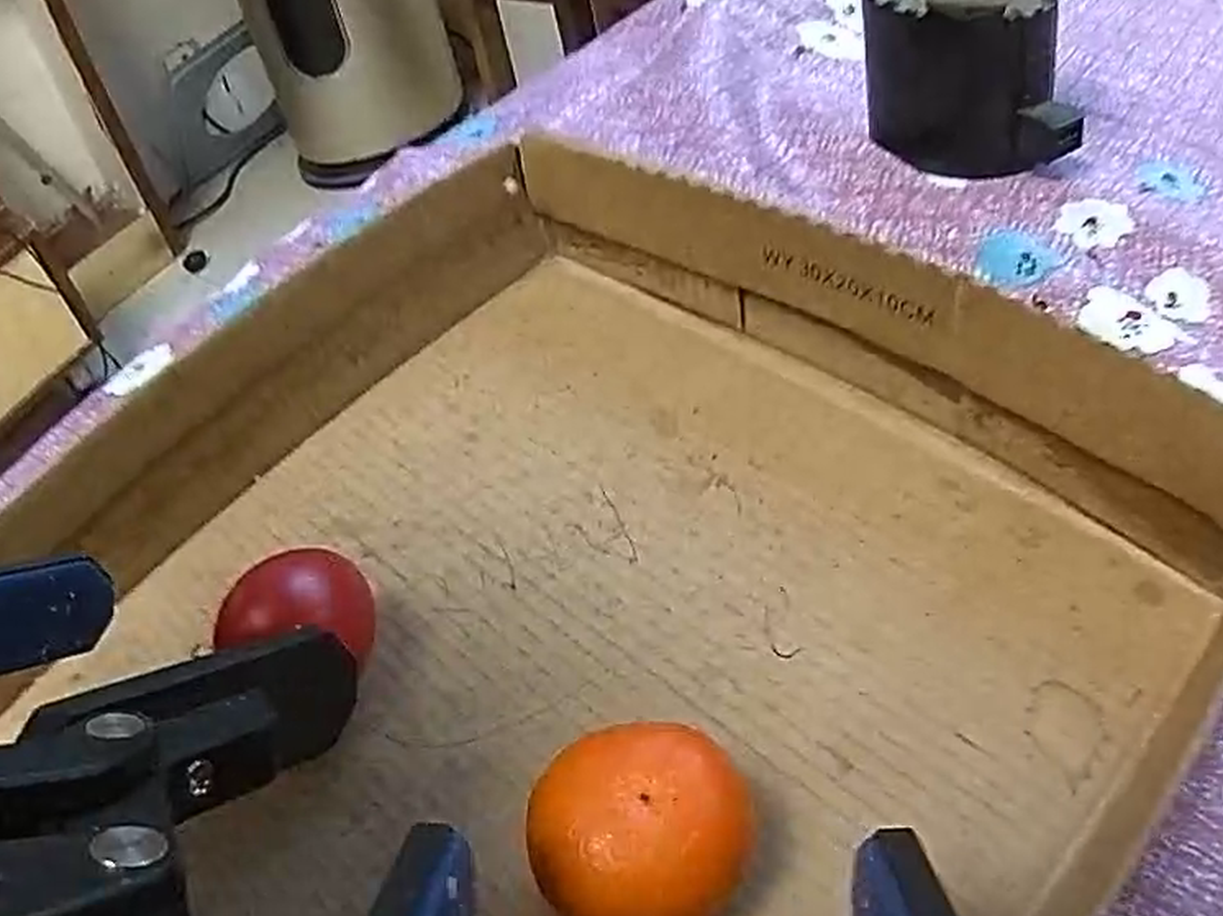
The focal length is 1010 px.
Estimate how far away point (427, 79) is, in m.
1.735
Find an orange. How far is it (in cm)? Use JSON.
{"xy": [643, 820], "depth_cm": 13.9}
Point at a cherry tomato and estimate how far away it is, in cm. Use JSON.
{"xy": [297, 590], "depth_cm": 17.1}
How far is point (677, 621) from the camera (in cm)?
18.8
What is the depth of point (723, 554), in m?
0.196
